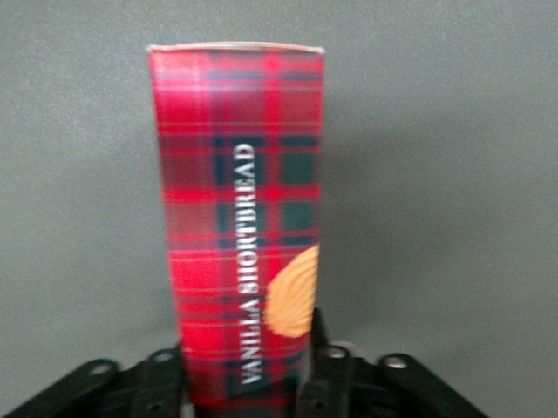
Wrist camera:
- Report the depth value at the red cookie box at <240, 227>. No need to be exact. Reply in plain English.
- The red cookie box at <240, 227> sits 0.10m from the camera.
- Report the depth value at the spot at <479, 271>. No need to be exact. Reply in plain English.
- The spot at <479, 271> sits 0.22m from the camera.
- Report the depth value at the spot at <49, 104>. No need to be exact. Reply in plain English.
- The spot at <49, 104> sits 0.16m from the camera.
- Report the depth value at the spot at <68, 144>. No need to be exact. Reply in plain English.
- The spot at <68, 144> sits 0.17m from the camera.
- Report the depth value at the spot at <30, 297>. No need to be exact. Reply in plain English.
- The spot at <30, 297> sits 0.19m from the camera.
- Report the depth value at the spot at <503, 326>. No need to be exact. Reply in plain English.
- The spot at <503, 326> sits 0.23m from the camera.
